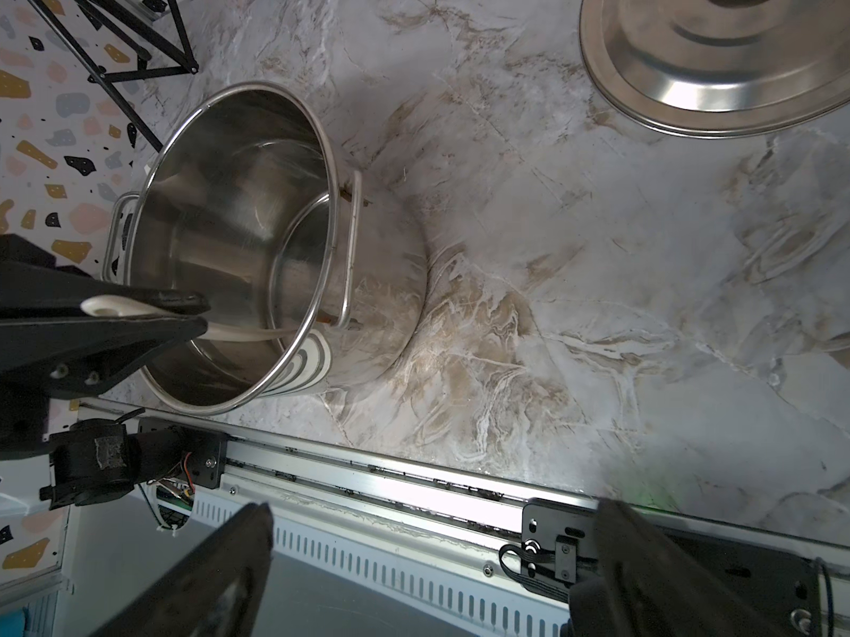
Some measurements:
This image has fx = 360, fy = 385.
### fingers to the cream spoon seen at <107, 307> how far
Use inches.
Approximately 7.2 inches.

